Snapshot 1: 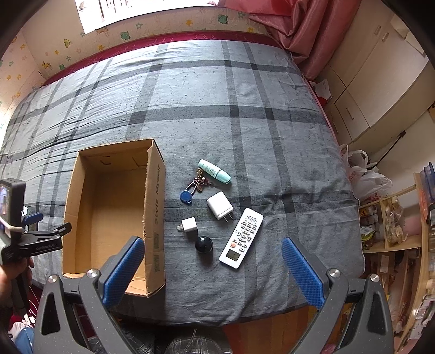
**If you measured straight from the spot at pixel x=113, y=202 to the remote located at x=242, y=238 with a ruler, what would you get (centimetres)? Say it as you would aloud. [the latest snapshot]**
Thirty-three centimetres

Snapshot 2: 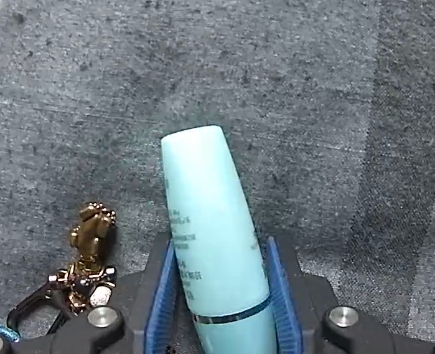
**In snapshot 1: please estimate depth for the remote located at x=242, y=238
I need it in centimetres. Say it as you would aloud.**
Thirty-five centimetres

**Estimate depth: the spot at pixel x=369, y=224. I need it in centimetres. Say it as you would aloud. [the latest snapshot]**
Twelve centimetres

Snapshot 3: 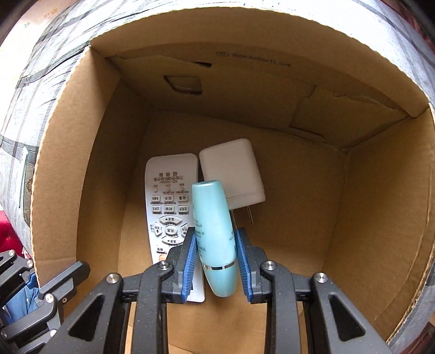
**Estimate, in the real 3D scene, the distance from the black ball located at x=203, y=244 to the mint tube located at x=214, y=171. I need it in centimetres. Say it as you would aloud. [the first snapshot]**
Seventeen centimetres

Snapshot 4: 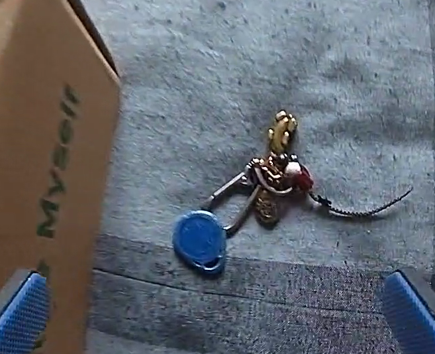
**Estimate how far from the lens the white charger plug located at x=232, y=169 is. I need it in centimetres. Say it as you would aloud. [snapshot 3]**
Thirteen centimetres

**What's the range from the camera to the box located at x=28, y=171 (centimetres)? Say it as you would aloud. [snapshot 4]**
Fourteen centimetres

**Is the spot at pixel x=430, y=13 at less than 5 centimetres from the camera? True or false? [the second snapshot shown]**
False

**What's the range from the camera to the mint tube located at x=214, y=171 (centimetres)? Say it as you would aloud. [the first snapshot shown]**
Forty centimetres

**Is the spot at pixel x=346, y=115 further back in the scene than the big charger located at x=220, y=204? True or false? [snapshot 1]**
True

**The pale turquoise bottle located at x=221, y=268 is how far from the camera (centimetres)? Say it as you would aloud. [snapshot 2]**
Eleven centimetres

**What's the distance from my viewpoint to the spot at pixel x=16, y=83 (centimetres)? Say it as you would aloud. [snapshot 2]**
Thirteen centimetres

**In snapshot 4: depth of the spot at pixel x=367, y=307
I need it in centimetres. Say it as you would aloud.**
Twenty centimetres

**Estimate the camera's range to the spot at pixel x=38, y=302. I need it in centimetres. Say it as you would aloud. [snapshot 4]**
Ten centimetres

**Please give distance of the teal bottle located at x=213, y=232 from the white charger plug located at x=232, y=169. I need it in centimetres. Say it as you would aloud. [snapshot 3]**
Five centimetres

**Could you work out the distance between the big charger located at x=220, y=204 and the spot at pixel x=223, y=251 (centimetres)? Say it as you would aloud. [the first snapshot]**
Ten centimetres

